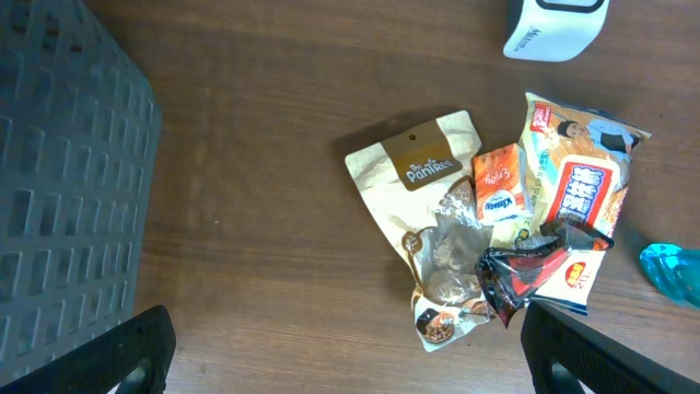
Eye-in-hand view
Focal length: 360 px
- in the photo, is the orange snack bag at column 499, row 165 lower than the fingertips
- No.
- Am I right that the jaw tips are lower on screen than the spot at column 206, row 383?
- No.
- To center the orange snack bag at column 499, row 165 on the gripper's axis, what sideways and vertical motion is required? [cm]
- Move the gripper 15.3 cm right and 5.9 cm down.
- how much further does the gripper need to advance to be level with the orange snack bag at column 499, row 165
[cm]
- Approximately 27.1 cm.
